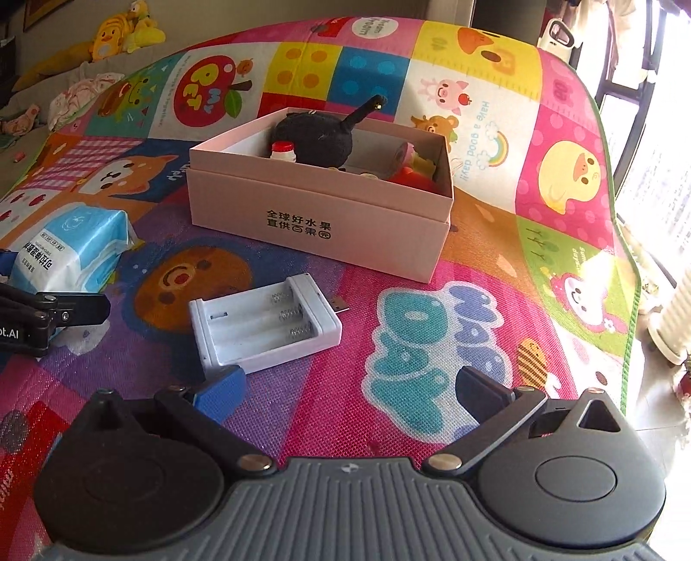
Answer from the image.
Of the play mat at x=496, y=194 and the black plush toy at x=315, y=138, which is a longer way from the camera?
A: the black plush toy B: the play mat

B

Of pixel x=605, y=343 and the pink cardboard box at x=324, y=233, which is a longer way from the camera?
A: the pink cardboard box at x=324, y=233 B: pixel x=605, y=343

B

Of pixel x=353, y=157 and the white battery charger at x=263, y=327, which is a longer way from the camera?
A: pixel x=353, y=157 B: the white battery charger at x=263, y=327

A

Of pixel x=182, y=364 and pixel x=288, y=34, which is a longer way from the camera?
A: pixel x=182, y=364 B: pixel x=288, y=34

B

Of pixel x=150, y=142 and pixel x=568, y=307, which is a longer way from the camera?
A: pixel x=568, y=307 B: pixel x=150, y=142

B

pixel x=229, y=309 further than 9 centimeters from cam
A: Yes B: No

A

